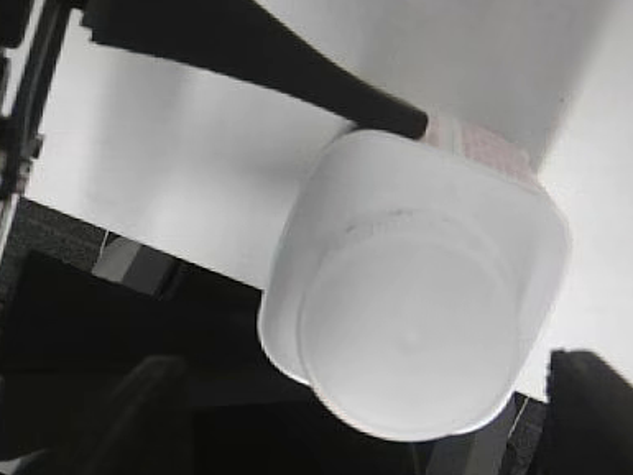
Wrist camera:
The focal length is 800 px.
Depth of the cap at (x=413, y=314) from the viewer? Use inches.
5.5 in

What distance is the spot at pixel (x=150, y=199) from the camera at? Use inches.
11.0 in

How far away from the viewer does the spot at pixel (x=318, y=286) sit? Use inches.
5.6 in

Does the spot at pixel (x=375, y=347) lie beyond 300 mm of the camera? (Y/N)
N

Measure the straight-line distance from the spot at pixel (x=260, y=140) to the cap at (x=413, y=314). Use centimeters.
13.8 cm

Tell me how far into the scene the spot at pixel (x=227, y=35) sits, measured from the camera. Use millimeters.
147 mm

